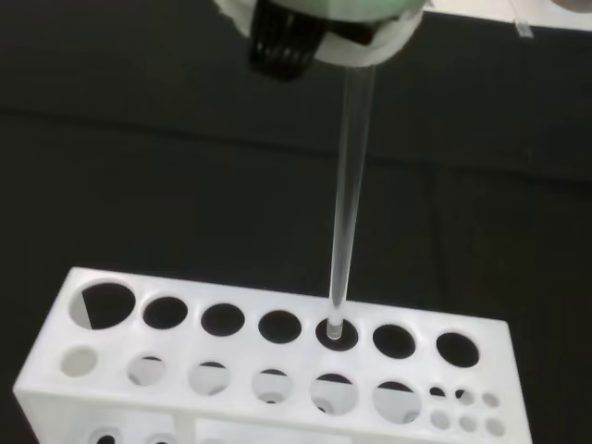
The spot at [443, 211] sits 18.9 inches from the camera.
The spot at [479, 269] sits 17.3 inches from the camera.
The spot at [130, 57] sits 23.7 inches from the camera.
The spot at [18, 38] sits 23.9 inches from the camera.
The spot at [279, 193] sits 18.7 inches from the camera.
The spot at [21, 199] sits 17.4 inches from the camera.
